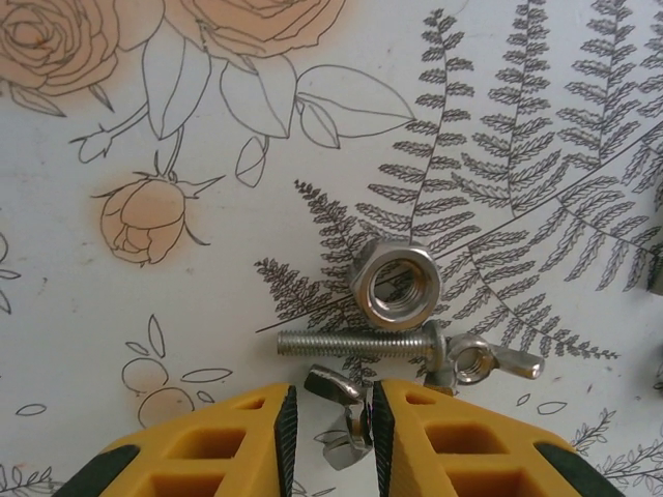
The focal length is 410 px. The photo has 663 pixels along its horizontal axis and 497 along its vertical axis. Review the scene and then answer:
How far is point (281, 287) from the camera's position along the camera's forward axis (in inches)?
3.61

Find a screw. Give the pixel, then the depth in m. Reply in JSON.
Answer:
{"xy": [352, 343], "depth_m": 0.090}

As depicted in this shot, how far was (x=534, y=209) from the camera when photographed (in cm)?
9.7

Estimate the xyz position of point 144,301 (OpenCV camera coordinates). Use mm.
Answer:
(-39, 11, 88)

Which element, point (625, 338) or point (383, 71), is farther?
point (625, 338)

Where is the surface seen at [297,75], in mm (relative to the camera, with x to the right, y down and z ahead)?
(-6, -35, 83)

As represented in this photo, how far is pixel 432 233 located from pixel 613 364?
0.066 meters

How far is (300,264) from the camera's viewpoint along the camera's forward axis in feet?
0.299

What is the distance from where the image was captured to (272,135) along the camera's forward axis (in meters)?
0.084

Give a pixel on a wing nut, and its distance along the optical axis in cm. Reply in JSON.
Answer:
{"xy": [351, 440], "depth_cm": 10.1}

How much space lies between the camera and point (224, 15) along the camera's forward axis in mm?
78

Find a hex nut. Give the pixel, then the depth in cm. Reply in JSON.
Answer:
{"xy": [393, 283], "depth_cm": 9.5}

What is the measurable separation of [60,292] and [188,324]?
0.088 ft

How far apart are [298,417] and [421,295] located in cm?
4.3

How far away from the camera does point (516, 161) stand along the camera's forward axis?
9.4 cm

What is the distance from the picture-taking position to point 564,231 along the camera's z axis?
9.9 centimetres

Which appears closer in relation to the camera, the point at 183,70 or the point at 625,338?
the point at 183,70

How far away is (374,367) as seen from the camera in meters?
0.099
